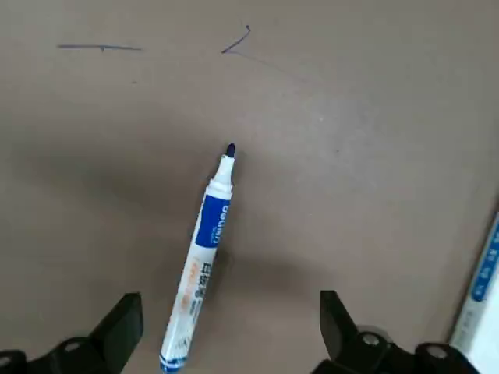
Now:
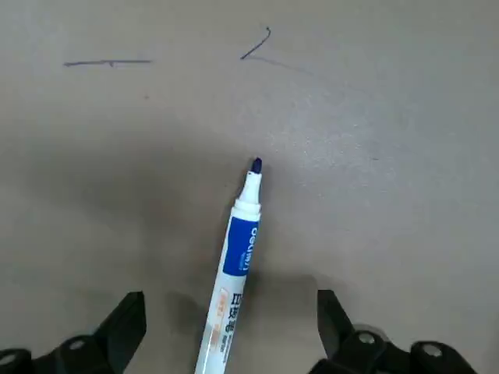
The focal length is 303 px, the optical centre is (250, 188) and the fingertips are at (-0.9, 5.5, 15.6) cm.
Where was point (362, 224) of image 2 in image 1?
[324, 210]
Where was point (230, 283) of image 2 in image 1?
[202, 254]
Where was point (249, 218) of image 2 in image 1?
[221, 197]
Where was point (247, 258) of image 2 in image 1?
[218, 232]
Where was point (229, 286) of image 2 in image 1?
[200, 256]
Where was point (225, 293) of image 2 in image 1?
[196, 262]
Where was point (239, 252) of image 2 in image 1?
[211, 227]
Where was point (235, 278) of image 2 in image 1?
[206, 249]
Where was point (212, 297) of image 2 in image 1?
[185, 266]
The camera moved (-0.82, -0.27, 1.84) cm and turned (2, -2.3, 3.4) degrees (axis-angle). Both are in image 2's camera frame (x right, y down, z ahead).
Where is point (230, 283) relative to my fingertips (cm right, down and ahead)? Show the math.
In image 1: (202, 254)
Lens distortion: small
With the camera's turn undone = (202, 254) rotated by (-2, 2.3, -3.4) degrees = (218, 267)
Shift in y = 267 - 283 = -16 px
Pixels from centre = 267 - 188 = 79 px
Depth = (focal length * move down - pixels from centre * move ahead) / shift = (303 * (-0.27) - 79 * 1.84) / (-16) = (-81.81 - 145.36) / (-16) = -227.17 / (-16) = 14.2 cm
Right of the camera = (x - centre x) * depth / focal length = (230 - 250) * 14.2 / 303 = -0.9 cm
Down from the camera = (y - centre y) * depth / focal length = (283 - 188) * 14.2 / 303 = 4.5 cm
From the fingertips = (right, down, depth) - fingertips = (-0.9, 4.5, 14.2) - (-0.9, 5.5, 15.6) = (0.0, -1.0, -1.4) cm
Between the fingers? maybe
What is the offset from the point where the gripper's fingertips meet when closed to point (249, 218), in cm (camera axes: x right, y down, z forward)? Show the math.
In image 1: (221, 197)
Lens distortion: small
With the camera's turn undone = (221, 197) rotated by (-2, 2.3, -3.4) degrees = (234, 209)
Shift in x = 234 - 249 = -15 px
Pixels from centre = 234 - 250 = -16 px
Depth = (focal length * move right - pixels from centre * move ahead) / shift = (303 * (-0.82) - (-16) * 1.84) / (-15) = (-248.46 - (-29.44)) / (-15) = -219.02 / (-15) = 14.6 cm
Right of the camera = (x - centre x) * depth / focal length = (249 - 250) * 14.6 / 303 = 0.0 cm
Down from the camera = (y - centre y) * depth / focal length = (218 - 188) * 14.6 / 303 = 1.4 cm
From the fingertips = (right, down, depth) - fingertips = (0.0, 1.4, 14.6) - (-0.9, 5.5, 15.6) = (0.9, -4.1, -1.0) cm
Between the fingers? no
